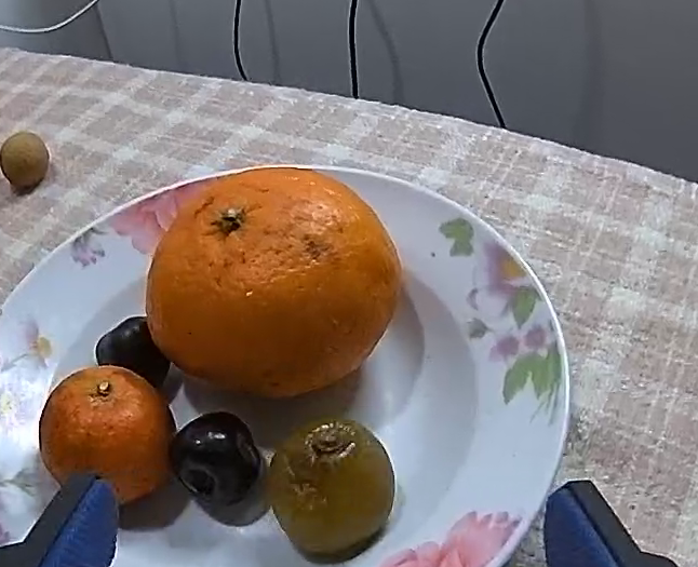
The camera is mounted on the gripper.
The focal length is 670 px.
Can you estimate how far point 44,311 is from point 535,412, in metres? 0.159 m
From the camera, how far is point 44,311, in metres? 0.209 m
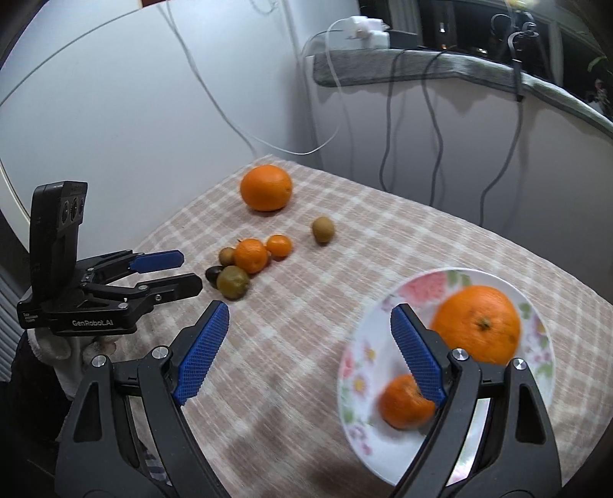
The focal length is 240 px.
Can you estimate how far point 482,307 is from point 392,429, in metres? 0.101 m
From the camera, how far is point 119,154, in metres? 0.268 m
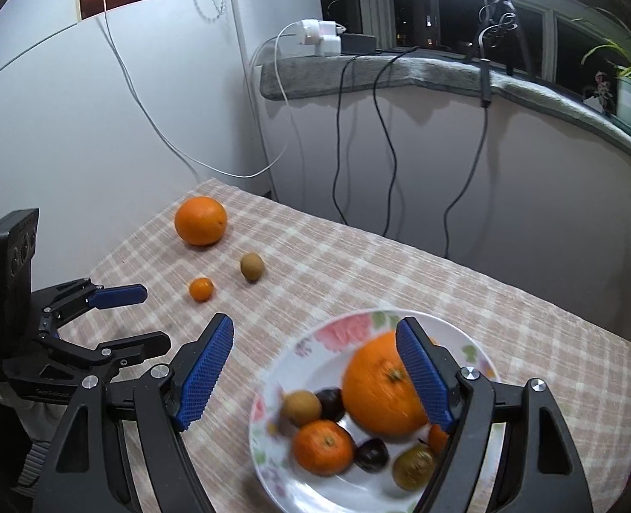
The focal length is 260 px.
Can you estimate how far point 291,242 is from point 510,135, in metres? 0.342 m
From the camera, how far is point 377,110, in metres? 0.334 m
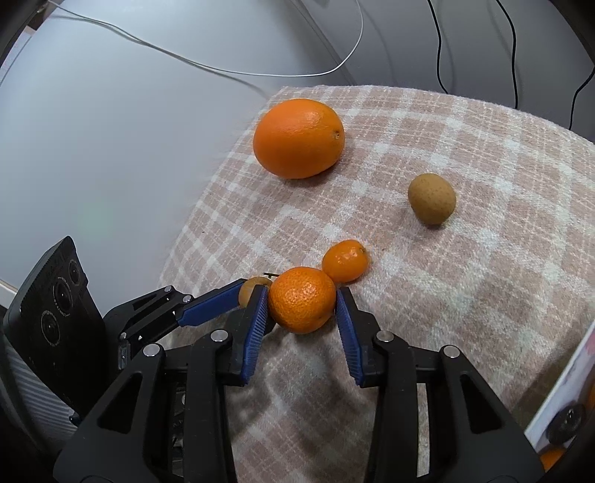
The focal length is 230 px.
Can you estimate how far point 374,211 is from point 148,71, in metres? 0.301 m
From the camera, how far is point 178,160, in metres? 0.259 m
